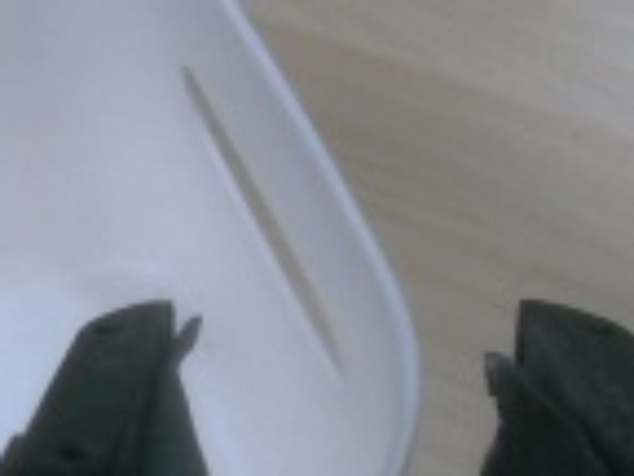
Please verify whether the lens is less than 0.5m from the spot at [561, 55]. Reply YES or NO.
YES
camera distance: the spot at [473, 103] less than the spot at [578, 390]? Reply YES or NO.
NO
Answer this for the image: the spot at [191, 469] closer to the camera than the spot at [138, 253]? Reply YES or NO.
YES
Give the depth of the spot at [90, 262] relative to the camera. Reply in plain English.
It's roughly 0.287m from the lens.
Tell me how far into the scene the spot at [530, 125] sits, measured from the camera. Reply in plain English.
It's about 0.328m away.
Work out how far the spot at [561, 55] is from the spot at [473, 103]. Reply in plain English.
About 0.037m, straight-line.
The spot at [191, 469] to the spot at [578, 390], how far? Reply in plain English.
Straight line: 0.036m.
